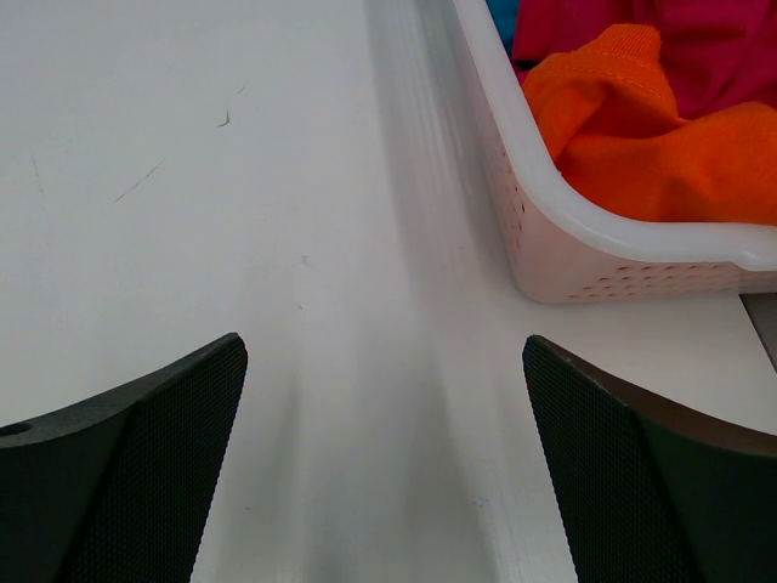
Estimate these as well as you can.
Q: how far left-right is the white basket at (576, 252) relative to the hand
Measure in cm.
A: Right 7.1 cm
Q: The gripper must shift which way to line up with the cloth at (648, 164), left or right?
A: Right
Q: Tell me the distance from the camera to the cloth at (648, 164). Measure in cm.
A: Roughly 14.9 cm
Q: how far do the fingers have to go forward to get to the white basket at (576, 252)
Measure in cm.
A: Roughly 4.2 cm
